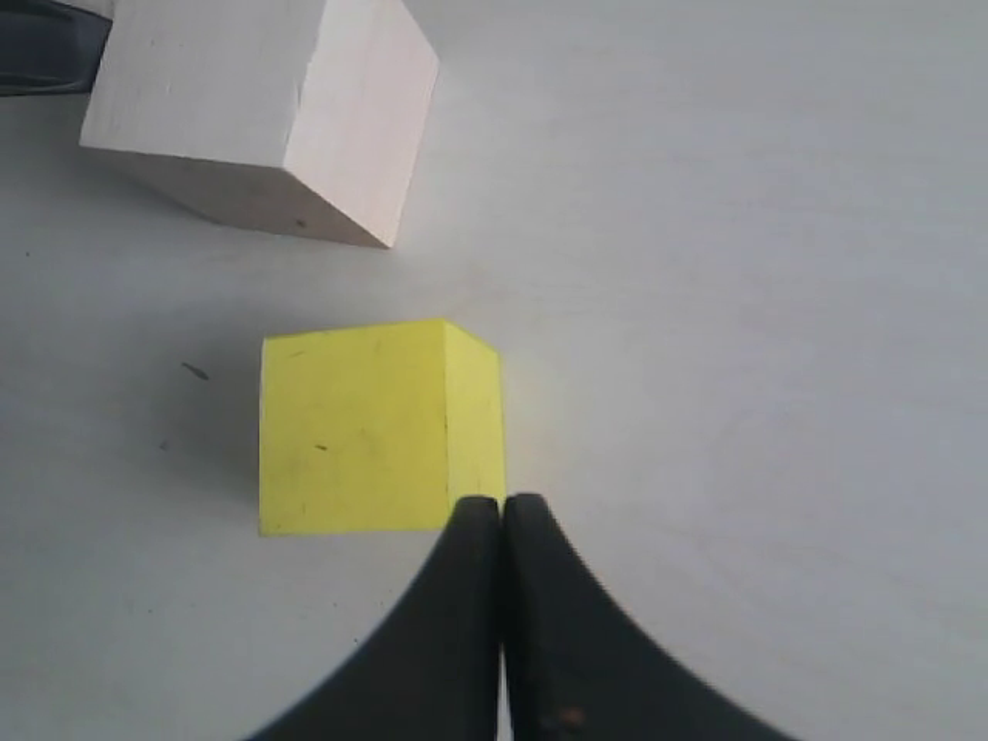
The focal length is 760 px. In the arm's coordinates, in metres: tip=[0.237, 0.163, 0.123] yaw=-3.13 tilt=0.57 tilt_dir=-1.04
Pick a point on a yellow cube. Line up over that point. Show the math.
Yellow cube: at (382, 420)
Spot straight below the gripper: (616, 497)
Gap right in the image ≈ -0.060 m
Gap up in the image ≈ 0.024 m
Image right, in the arm's axes = (cos(yaw), sin(yaw)) = (cos(-3.13), sin(-3.13)) = (-1.000, -0.012)
Image up, in the arm's axes = (-sin(yaw), cos(yaw)) = (0.012, -1.000)
Move = gap right × image right + gap up × image up = -0.060 × (-1.000, -0.012) + 0.024 × (0.012, -1.000) = (0.060, -0.023) m
Goal = tip + move = (0.237, 0.163) + (0.060, -0.023) = (0.297, 0.140) m
Distance to move = √(0.060² + (-0.023)²) = 0.064 m
Lined up already (within 0.02 m)? 0.064 ≥ 0.02, so no
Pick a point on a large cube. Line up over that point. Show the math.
Large cube: at (272, 115)
Spot straight below the gripper: (616, 497)
Gap right in the image ≈ -0.091 m
Gap up in the image ≈ 0.112 m
Image right, in the arm's axes = (cos(yaw), sin(yaw)) = (cos(-3.13), sin(-3.13)) = (-1.000, -0.012)
Image up, in the arm's axes = (-sin(yaw), cos(yaw)) = (0.012, -1.000)
Move = gap right × image right + gap up × image up = -0.091 × (-1.000, -0.012) + 0.112 × (0.012, -1.000) = (0.092, -0.111) m
Goal = tip + move = (0.237, 0.163) + (0.092, -0.111) = (0.329, 0.052) m
Distance to move = √(0.092² + (-0.111)²) = 0.144 m
Lined up already (within 0.02 m)? 0.144 ≥ 0.02, so no
